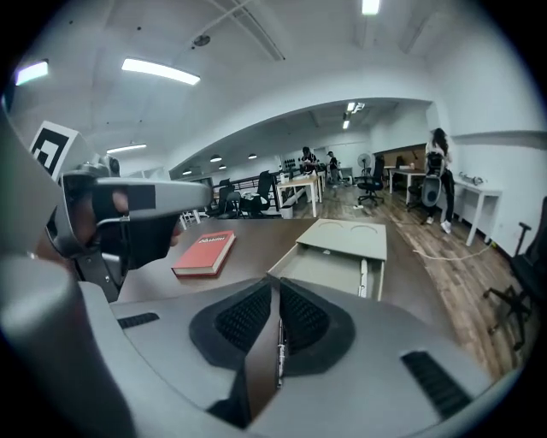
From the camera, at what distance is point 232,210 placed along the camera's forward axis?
8.920ft

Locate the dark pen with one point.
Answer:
[280,349]

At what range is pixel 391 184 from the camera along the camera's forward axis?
2862 millimetres

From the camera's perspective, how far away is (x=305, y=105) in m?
1.800

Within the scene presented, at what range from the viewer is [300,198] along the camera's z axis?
13.384ft

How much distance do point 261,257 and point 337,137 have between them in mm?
6301

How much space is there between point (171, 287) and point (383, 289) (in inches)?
22.28

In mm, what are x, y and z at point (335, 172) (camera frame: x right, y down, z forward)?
(2412, -1780, 4753)

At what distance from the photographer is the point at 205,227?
808 millimetres

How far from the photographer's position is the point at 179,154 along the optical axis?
3569 mm

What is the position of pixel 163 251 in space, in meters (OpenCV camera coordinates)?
(-0.126, 0.039, 0.117)

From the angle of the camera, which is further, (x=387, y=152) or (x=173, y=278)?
(x=387, y=152)

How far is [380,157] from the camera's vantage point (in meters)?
2.230

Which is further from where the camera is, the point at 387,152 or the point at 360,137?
the point at 360,137

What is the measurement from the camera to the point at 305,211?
2858 millimetres

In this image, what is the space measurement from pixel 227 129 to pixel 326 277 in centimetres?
337.1

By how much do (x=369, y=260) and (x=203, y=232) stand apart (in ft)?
2.644

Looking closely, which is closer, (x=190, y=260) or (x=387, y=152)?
(x=190, y=260)
